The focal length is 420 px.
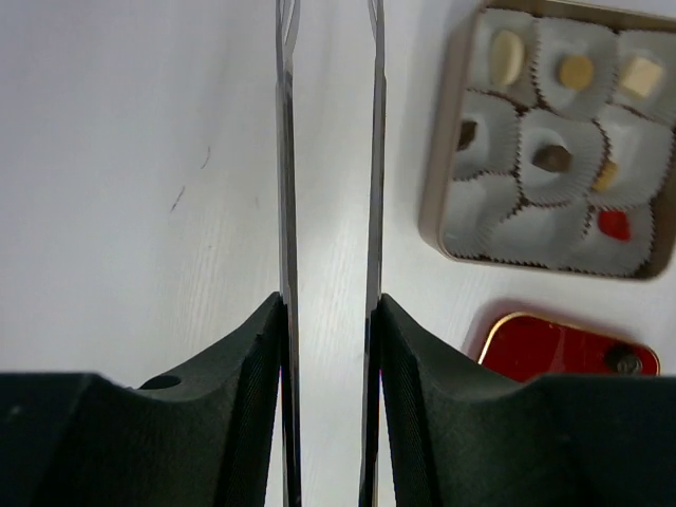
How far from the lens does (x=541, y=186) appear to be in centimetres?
32.8

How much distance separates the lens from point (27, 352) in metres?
0.364

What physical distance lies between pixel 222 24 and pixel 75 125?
142mm

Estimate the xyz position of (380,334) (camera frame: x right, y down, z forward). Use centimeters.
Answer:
(1.3, 2.5, 13.2)

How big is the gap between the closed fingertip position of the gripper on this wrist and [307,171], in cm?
21.4

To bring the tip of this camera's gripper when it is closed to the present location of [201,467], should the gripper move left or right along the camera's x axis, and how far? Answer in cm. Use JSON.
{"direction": "left", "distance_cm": 1.7}

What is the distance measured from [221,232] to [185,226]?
30 mm

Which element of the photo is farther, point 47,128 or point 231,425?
point 47,128

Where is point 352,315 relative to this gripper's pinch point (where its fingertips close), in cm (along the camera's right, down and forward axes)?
(1.5, 3.5, 22.0)

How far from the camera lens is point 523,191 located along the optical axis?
32.5cm

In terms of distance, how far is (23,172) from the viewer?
334 millimetres

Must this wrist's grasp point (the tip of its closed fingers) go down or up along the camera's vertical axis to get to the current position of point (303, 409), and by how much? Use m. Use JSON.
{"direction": "down", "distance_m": 0.125}

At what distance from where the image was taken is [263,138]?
0.337 m

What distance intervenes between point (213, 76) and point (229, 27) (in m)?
0.039

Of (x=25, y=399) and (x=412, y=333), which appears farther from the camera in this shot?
(x=412, y=333)

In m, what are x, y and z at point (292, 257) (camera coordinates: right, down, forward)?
(-0.040, 0.001, 0.357)

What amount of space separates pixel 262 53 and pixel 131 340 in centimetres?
26.8

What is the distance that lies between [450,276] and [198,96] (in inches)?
10.17

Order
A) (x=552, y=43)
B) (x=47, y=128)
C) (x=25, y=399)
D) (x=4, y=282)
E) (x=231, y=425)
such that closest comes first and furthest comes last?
1. (x=25, y=399)
2. (x=231, y=425)
3. (x=552, y=43)
4. (x=47, y=128)
5. (x=4, y=282)

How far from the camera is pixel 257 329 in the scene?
110 mm

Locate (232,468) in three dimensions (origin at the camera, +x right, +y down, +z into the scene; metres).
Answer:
(-0.018, 0.037, 0.071)

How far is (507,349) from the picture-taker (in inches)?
14.95

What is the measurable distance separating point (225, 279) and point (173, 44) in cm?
19.1

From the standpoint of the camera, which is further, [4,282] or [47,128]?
[4,282]

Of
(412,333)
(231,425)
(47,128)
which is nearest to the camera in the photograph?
(231,425)

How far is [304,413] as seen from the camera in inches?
15.23

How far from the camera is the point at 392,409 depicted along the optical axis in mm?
110
